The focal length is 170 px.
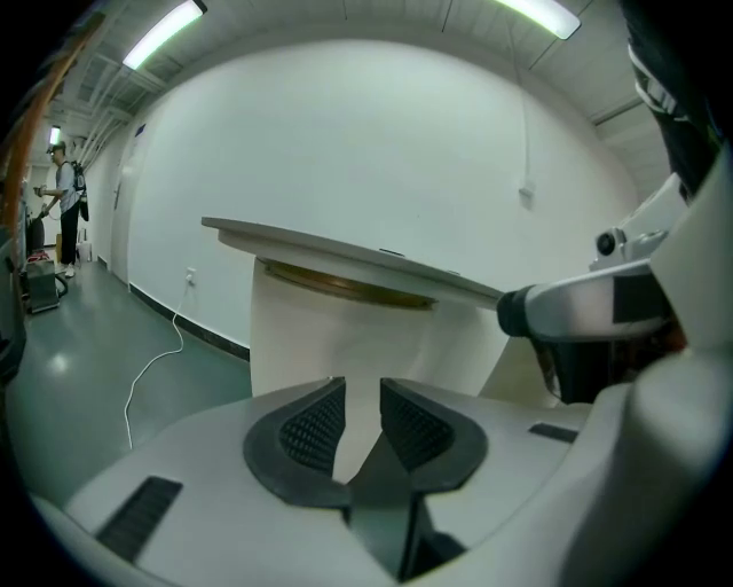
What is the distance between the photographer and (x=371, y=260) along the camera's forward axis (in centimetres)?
12.5

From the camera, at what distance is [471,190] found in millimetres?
655

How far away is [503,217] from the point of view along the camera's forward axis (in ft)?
2.180

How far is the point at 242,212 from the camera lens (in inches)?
28.89

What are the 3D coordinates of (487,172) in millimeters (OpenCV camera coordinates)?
(579, -576, 628)

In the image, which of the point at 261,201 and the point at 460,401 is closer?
the point at 460,401

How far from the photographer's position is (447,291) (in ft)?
0.473

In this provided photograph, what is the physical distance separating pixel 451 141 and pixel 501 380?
104.6cm

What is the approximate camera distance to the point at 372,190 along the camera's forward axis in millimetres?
686

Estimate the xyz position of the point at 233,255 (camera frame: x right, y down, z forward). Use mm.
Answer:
(-701, -198, 768)

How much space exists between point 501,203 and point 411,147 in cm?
49.8

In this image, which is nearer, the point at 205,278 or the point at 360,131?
the point at 360,131

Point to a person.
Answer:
[63,195]

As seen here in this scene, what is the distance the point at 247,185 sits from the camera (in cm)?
70.5

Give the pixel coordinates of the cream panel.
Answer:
(343,334)

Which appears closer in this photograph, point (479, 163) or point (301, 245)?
point (301, 245)

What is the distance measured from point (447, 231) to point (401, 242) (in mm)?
214

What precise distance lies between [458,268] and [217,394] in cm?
138.3

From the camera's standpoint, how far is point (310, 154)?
66.4 centimetres
